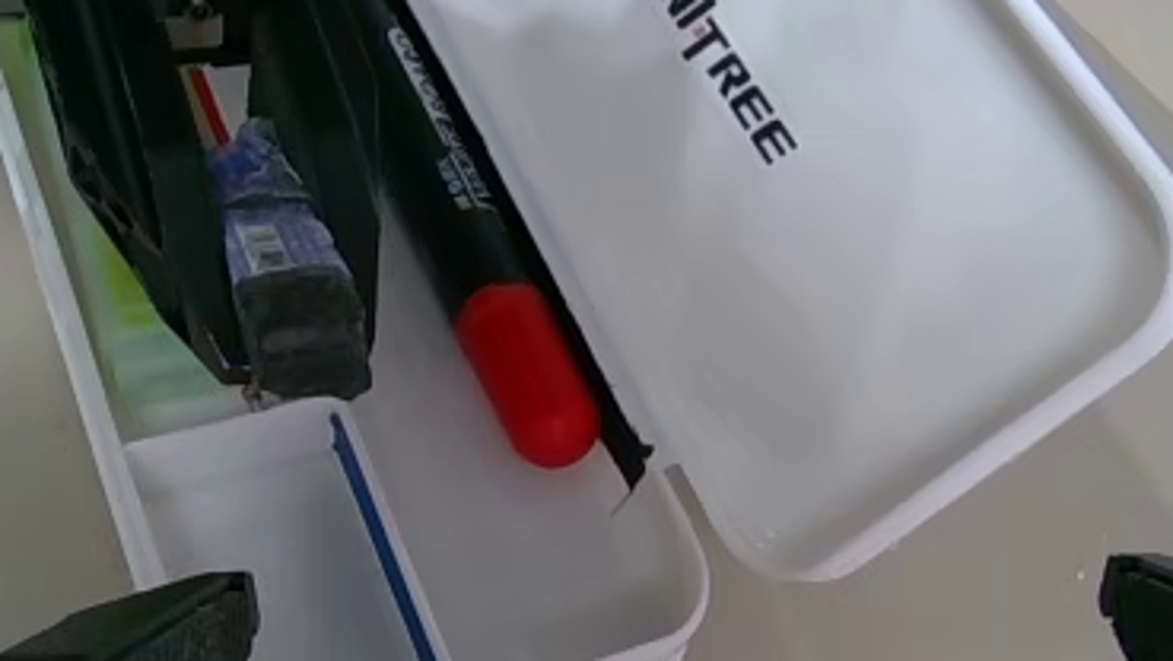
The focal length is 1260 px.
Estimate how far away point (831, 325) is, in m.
0.21
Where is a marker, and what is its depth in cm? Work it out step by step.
Location: (507, 325)
Edge pixels: (412, 234), (490, 197)
Apparent span = √((490 - 412)² + (234 - 197)²) = 86 px
Physical span ≈ 1.8 cm
Depth = focal length × physical span / apparent span = 1260 × 1.8 / 86 = 26.4 cm
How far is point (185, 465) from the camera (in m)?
0.23
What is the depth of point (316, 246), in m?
0.16
